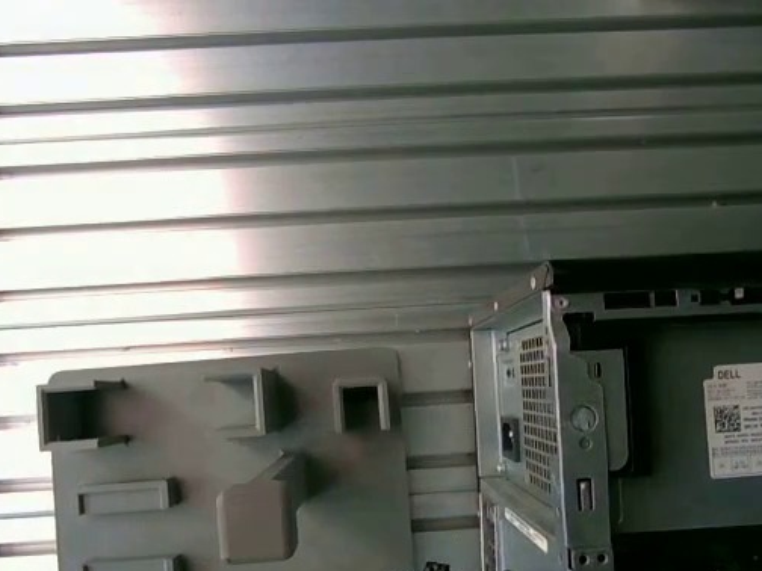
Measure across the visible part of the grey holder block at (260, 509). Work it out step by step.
Physical size: about 3.1 cm
Endpoints: (218, 512), (298, 507)
Apparent size = sqrt((298 - 218)^2 + (512 - 507)^2) = 80 px
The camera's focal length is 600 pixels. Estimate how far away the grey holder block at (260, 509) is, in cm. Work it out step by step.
Depth = focal length * physical size / apparent size = 600 * 3.1 / 80 = 23.2 cm
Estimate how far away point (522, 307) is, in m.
0.264
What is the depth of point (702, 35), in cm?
39.0
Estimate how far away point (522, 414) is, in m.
0.319
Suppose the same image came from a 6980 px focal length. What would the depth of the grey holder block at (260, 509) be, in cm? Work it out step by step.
Depth = focal length * physical size / apparent size = 6980 * 3.1 / 80 = 270.5 cm
